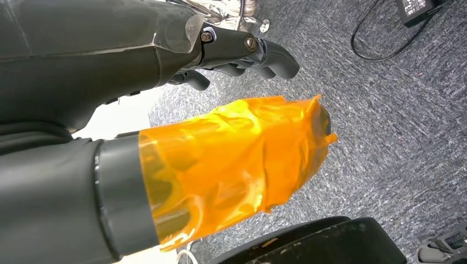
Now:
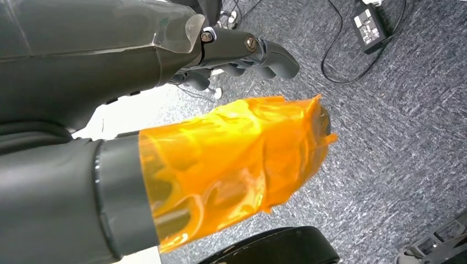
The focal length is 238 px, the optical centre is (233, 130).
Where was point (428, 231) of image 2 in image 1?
[457, 225]
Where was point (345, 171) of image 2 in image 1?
[368, 156]
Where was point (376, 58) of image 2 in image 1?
[418, 31]
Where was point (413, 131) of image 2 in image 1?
[454, 116]
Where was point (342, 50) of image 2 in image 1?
[378, 23]
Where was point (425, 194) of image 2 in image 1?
[459, 185]
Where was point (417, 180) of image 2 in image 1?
[452, 170]
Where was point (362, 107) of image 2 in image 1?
[394, 87]
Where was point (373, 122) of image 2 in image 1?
[406, 105]
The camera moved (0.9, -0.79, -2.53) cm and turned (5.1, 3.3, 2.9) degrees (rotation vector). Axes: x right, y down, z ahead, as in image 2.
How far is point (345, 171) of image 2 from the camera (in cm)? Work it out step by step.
Same point in image 1: (368, 156)
Lens distortion: small
With the camera's turn undone = (368, 156) rotated by (-5.1, -3.3, -2.9) degrees = (354, 170)
Shift in x = 354 - 345 = 9 px, too small to triangulate
Depth by eye ≈ 54.8 cm
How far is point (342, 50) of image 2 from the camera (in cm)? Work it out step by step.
Same point in image 1: (378, 23)
Lens distortion: small
With the camera's turn undone = (378, 23) rotated by (-5.1, -3.3, -2.9) degrees = (351, 44)
Shift in x = 351 - 342 = 9 px, too small to triangulate
Depth by eye ≈ 59.1 cm
